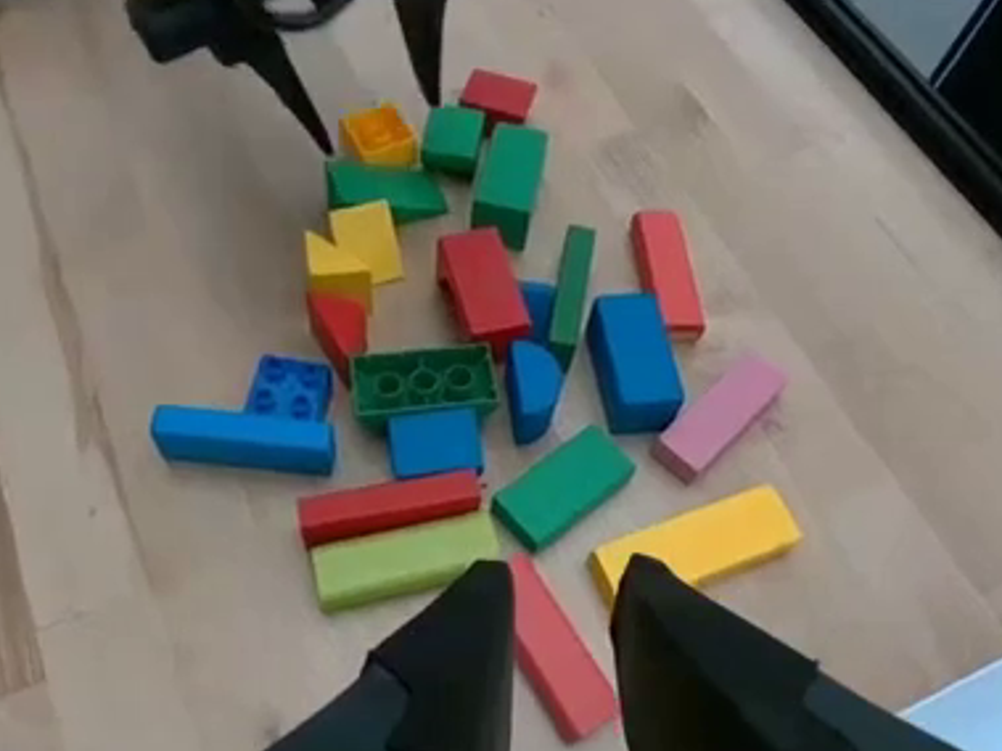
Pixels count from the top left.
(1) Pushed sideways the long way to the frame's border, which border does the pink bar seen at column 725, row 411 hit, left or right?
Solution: left
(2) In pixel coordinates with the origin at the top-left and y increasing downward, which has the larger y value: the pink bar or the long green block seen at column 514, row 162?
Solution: the pink bar
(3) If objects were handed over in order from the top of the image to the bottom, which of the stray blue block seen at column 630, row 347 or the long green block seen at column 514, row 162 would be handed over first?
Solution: the long green block
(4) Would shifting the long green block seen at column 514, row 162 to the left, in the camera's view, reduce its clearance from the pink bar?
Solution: no
